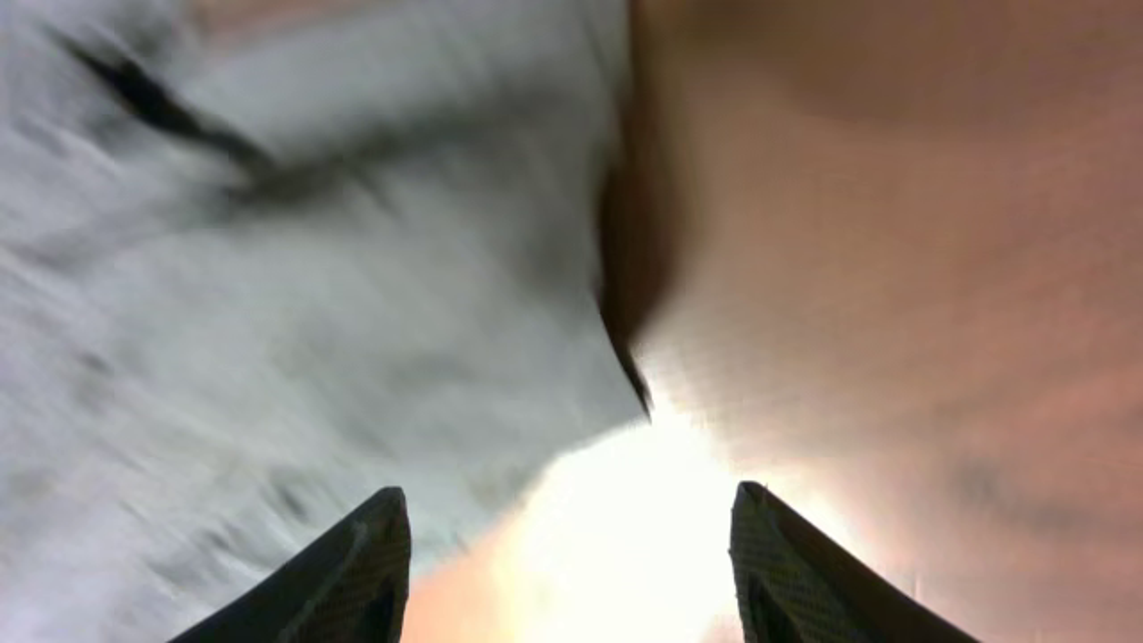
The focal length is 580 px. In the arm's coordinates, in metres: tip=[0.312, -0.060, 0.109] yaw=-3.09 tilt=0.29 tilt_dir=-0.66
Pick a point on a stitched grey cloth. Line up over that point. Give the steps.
Stitched grey cloth: at (311, 345)
Where the gripper would land: (641, 338)
Error right in the picture ~ -0.139 m
Error up in the picture ~ -0.014 m
Picture right, in the arm's axes = (cos(yaw), sin(yaw)) = (cos(-3.09), sin(-3.09)) = (-0.999, -0.052)
Picture up, in the arm's axes = (-sin(yaw), cos(yaw)) = (0.052, -0.999)
Move = error right * picture right + error up * picture up = -0.139 * (-0.999, -0.052) + (-0.014) * (0.052, -0.999) = (0.138, 0.021) m
New position = tip + move = (0.312, -0.060) + (0.138, 0.021) = (0.450, -0.039) m
Length of the move = sqrt(0.138**2 + 0.021**2) = 0.140 m
Lined up before moving (within 0.02 m)? 0.140 >= 0.02, so no
